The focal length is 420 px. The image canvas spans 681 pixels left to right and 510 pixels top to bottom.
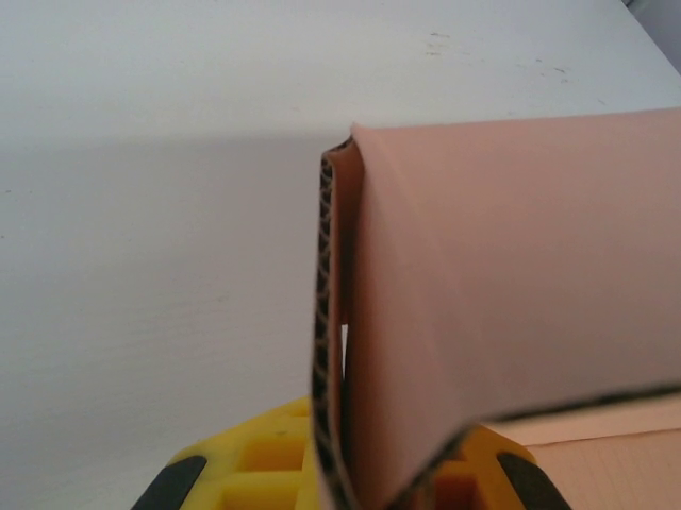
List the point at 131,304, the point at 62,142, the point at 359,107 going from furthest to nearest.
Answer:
the point at 359,107
the point at 62,142
the point at 131,304

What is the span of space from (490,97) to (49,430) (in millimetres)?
377

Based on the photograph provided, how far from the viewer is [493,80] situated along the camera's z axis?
1.227 ft

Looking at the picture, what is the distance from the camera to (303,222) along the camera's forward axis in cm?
23.9

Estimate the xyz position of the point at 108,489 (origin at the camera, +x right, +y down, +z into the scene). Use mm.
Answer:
(-87, 89, 156)

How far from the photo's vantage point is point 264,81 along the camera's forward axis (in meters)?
0.278

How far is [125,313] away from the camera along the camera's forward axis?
0.186 meters

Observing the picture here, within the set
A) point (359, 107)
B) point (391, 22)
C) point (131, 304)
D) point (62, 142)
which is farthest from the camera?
point (391, 22)

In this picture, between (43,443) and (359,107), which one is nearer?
(43,443)

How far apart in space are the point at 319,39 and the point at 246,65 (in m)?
0.071

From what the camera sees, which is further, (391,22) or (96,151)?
(391,22)

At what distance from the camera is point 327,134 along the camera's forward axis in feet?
0.905

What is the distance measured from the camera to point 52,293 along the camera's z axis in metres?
0.179

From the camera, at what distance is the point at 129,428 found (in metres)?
0.167

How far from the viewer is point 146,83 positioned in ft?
0.803

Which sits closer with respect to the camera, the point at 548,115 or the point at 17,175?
the point at 17,175

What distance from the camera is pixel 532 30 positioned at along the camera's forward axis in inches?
17.51

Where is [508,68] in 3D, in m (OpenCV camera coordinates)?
(0.162, -0.177, 0.392)

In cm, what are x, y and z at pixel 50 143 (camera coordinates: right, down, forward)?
(-14.5, -5.6, 20.9)

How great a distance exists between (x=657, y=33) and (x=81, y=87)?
70.6 cm

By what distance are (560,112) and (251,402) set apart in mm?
377

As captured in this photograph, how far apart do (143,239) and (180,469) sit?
0.163 metres

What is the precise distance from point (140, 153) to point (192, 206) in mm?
41
